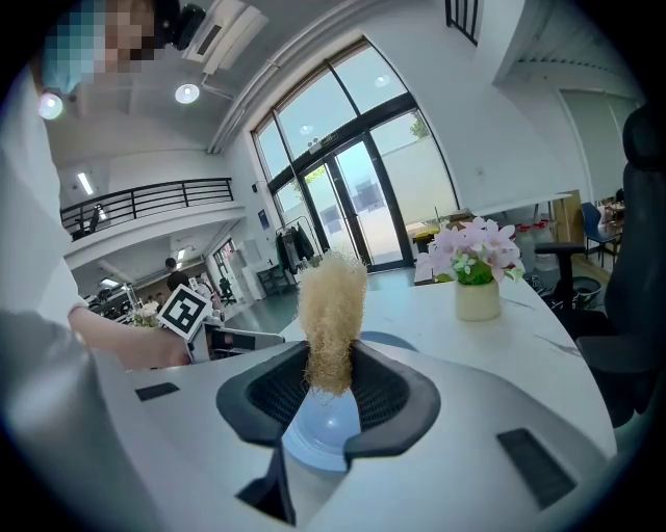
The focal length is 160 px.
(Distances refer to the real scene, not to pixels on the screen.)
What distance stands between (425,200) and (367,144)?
132.0 centimetres

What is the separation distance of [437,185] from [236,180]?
4.758m

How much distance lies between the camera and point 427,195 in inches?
82.03

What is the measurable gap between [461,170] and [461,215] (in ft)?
2.082

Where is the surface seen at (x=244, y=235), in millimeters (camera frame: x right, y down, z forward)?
(-2580, -832, 4333)

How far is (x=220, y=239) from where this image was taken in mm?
4971

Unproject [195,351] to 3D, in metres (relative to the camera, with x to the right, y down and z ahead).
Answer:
(-0.182, 0.120, 0.156)

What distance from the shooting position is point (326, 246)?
10.852 feet

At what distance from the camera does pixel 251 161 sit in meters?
3.272

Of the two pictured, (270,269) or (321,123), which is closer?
(321,123)

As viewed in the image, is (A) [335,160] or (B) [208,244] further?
(B) [208,244]

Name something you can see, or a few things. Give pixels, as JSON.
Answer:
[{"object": "sponge", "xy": [331, 311]}]

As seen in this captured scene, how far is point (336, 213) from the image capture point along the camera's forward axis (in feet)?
9.749

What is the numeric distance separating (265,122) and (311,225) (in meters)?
3.068

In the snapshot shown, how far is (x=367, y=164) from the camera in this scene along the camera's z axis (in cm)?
237.7

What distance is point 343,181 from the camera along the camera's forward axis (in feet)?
8.777

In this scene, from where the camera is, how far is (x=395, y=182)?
7.444ft

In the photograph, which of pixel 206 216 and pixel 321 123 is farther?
pixel 206 216
